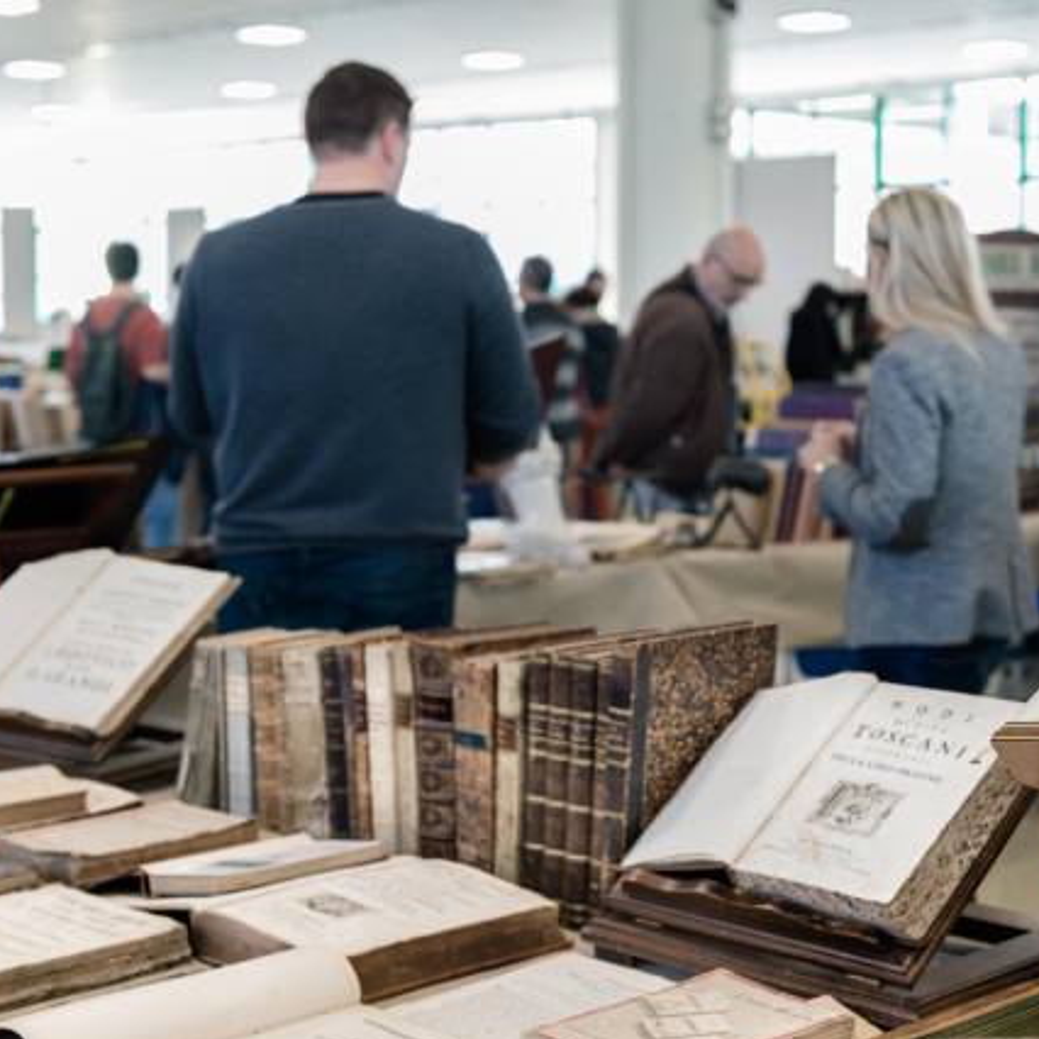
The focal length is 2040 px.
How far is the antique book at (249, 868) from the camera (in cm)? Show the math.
Opposite edges: (146, 892), (378, 842)
Actual size ≈ 20.8 cm
Size in the image = √((378 − 146)² + (892 − 842)²) = 237 px
Distance = focal length × actual size / size in the image = 2040 × 20.8 / 237 = 179.0 cm
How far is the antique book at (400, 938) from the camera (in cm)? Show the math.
Opposite edges: (215, 961), (520, 889)
Actual size ≈ 25.1 cm
Size in the image = √((520 − 215)² + (961 − 889)²) = 313 px
Distance = focal length × actual size / size in the image = 2040 × 25.1 / 313 = 163.6 cm
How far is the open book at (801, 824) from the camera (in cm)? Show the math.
Opposite edges: (622, 867), (1019, 706)
Actual size ≈ 33.4 cm
Size in the image = √((1019 − 622)² + (867 − 706)²) = 428 px
Distance = focal length × actual size / size in the image = 2040 × 33.4 / 428 = 159.2 cm
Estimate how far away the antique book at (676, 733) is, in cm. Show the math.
Opposite edges: (777, 629), (591, 853)
Actual size ≈ 24.6 cm
Size in the image = √((777 − 591)² + (853 − 629)²) = 291 px
Distance = focal length × actual size / size in the image = 2040 × 24.6 / 291 = 172.5 cm
